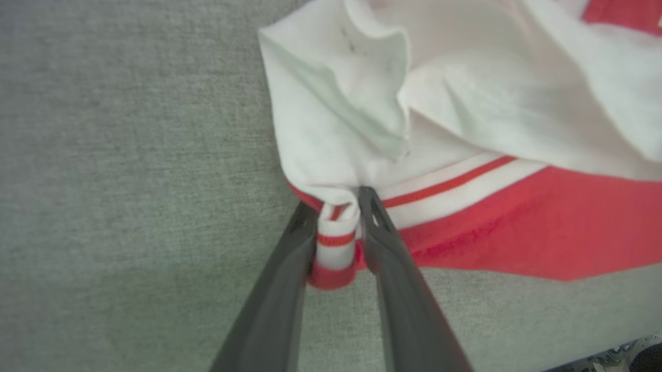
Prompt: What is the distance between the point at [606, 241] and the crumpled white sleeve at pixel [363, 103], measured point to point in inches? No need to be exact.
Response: 5

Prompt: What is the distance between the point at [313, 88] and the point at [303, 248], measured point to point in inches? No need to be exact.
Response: 2

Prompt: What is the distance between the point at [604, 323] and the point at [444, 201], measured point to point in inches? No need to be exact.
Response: 6

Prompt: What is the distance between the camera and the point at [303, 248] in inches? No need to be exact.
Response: 3

